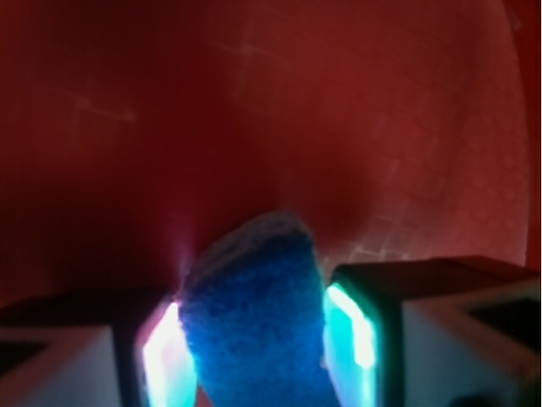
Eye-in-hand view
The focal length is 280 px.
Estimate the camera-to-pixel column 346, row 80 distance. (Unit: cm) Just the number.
6.4
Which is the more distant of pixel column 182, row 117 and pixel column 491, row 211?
pixel column 491, row 211
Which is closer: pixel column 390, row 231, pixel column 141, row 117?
pixel column 141, row 117
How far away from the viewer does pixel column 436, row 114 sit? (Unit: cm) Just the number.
7.3
